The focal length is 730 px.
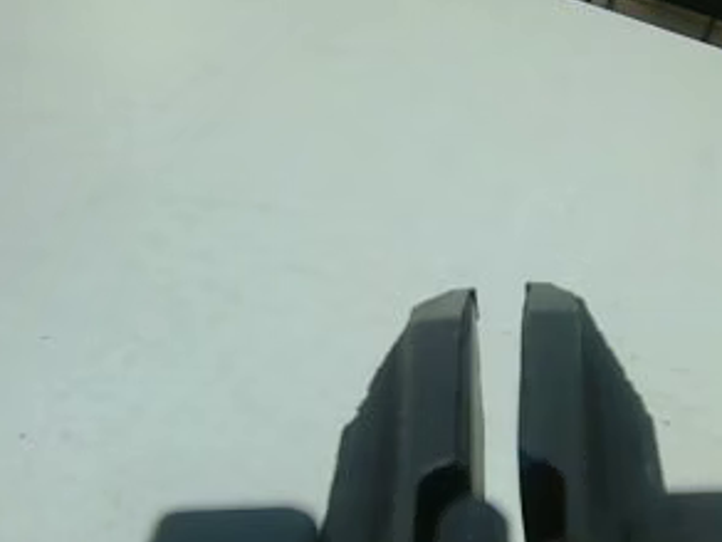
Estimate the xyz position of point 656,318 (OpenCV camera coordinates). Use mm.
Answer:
(107, 16, 253)

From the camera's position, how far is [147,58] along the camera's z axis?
0.35 meters

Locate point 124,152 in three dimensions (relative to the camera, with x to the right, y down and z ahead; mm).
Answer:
(-83, -42, 290)

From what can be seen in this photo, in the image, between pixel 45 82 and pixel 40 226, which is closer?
pixel 40 226

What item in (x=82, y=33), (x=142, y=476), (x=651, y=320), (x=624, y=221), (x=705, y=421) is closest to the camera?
(x=142, y=476)

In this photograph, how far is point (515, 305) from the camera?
24.7cm

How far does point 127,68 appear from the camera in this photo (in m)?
0.34

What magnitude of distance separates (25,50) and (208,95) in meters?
0.07

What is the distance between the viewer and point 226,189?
11.03 inches

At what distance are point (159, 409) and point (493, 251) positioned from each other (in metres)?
0.13

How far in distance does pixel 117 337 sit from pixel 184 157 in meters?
0.10

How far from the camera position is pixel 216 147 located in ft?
1.00

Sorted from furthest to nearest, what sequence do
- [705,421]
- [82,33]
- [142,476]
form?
1. [82,33]
2. [705,421]
3. [142,476]

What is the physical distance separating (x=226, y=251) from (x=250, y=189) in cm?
3.9

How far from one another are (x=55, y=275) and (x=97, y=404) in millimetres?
53

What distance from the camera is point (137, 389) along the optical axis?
19.8cm

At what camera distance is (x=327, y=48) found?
1.312ft

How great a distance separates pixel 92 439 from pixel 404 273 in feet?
0.36

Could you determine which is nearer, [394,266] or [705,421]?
[705,421]

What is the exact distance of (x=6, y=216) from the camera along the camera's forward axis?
0.25m

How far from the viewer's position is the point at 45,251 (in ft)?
0.78

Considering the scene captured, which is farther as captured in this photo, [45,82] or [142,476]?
[45,82]

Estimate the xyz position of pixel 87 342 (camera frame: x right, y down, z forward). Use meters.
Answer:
(-0.071, 0.020, 0.209)
